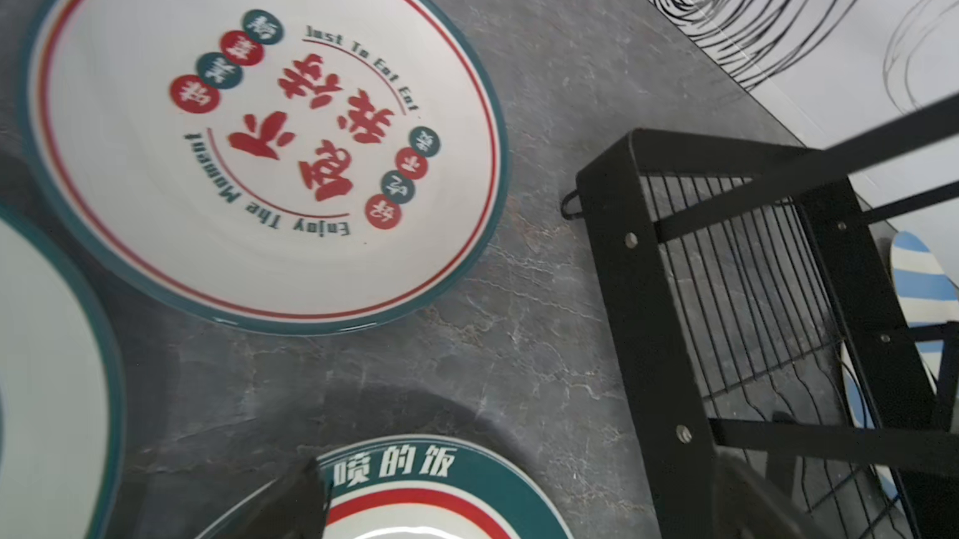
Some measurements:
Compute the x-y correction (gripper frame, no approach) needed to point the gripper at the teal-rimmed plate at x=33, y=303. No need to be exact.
left 17 cm, up 0 cm
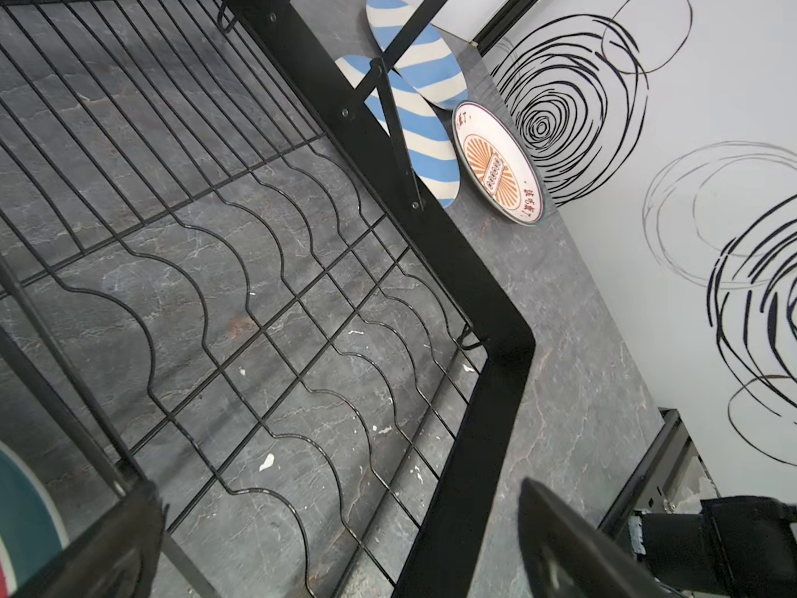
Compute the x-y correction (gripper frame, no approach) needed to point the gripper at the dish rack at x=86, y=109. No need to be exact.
left 16 cm, up 7 cm
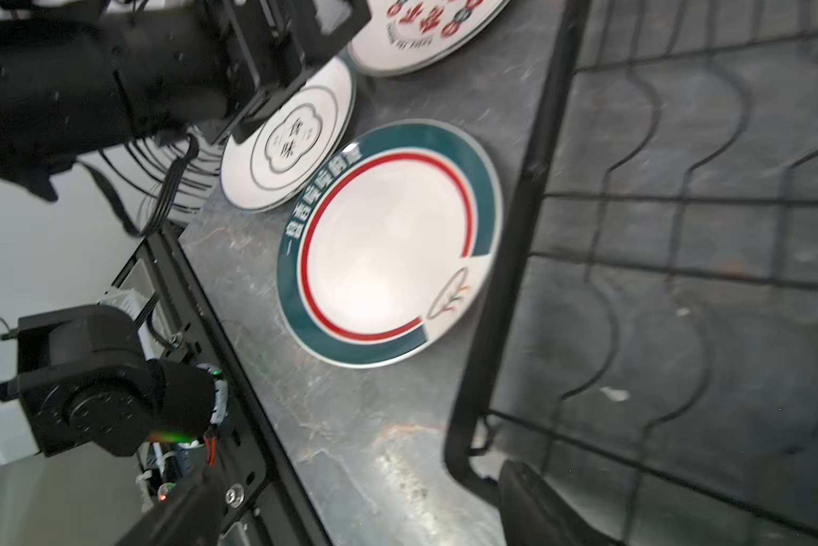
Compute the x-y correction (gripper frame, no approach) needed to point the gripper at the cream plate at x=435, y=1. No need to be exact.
right 8 cm, up 16 cm
